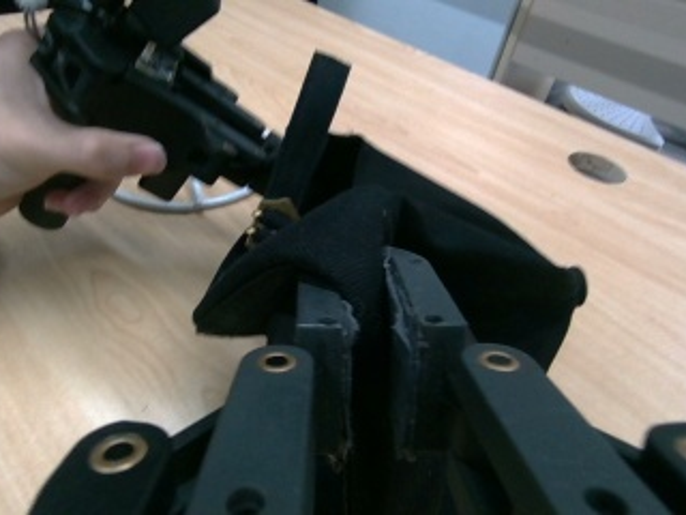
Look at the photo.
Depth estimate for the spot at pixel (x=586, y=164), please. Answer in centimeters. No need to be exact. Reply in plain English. The camera sees the spot at pixel (x=586, y=164) at a depth of 42 centimeters.
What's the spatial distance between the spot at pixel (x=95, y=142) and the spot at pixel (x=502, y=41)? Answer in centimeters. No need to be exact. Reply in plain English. The spot at pixel (x=95, y=142) and the spot at pixel (x=502, y=41) sit about 140 centimeters from each other.
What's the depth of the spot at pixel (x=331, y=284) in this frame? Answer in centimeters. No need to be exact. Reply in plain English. From the lens, the spot at pixel (x=331, y=284) is about 9 centimeters away.
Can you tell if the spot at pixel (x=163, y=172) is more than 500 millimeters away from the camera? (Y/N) N
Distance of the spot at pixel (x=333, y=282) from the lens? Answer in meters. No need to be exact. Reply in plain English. From where the picture was taken, the spot at pixel (x=333, y=282) is about 0.09 meters away.
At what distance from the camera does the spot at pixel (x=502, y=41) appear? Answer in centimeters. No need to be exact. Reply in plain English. Along the camera's viewing axis, the spot at pixel (x=502, y=41) is 134 centimeters out.
